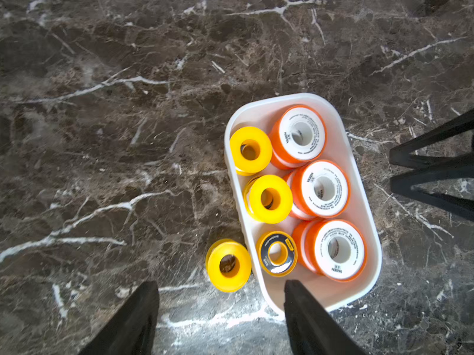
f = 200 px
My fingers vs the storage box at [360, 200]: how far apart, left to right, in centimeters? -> right 18.4 cm
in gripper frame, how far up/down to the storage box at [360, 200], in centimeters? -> down 5.5 cm
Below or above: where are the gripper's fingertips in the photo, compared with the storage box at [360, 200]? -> below
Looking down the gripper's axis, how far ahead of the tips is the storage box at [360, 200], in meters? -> 0.157 m
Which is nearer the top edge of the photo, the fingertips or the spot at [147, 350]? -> the fingertips
